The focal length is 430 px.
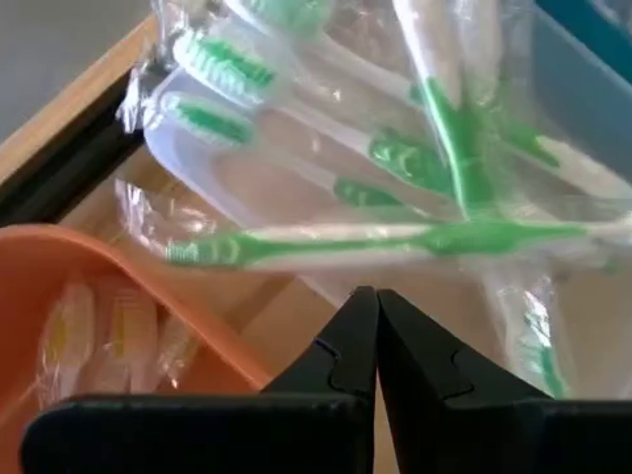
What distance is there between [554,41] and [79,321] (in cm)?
19.3

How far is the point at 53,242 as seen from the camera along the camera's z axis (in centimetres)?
12.3

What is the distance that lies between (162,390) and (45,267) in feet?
0.23

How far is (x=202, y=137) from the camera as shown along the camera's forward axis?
13.5 cm

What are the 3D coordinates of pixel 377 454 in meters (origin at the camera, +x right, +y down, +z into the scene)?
(0.028, 0.098, 0.189)

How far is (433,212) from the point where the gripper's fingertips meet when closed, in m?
0.04

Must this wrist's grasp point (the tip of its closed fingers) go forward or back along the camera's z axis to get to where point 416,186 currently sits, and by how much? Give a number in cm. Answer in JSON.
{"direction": "forward", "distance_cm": 2.8}

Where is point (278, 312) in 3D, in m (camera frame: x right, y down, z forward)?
(-0.017, 0.035, 0.196)

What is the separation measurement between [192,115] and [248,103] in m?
0.02

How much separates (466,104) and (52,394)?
17.4 cm

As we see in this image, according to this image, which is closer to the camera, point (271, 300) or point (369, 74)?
point (369, 74)

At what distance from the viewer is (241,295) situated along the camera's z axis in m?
0.20

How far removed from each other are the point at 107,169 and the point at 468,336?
178mm

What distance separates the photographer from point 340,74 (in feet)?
0.43

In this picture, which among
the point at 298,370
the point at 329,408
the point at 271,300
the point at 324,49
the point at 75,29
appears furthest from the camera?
the point at 75,29

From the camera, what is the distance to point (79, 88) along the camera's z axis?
0.19 m

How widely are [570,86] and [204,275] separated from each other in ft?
0.54

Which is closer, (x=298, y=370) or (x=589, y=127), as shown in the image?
(x=298, y=370)

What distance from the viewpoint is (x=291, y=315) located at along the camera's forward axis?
196mm

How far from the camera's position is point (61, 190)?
0.19 metres

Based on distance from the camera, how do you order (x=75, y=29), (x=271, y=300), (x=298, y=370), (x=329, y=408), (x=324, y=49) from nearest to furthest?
1. (x=329, y=408)
2. (x=298, y=370)
3. (x=324, y=49)
4. (x=271, y=300)
5. (x=75, y=29)

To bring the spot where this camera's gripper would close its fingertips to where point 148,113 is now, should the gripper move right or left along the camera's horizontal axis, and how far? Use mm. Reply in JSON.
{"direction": "left", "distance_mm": 68}

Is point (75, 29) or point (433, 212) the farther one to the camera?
point (75, 29)

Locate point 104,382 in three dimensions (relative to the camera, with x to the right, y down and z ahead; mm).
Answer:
(-79, 55, 163)

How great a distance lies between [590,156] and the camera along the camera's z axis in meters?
0.14

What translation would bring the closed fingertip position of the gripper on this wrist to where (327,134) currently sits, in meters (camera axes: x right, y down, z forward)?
(-0.012, -0.053, 0.027)

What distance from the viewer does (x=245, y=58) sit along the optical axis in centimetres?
12.7
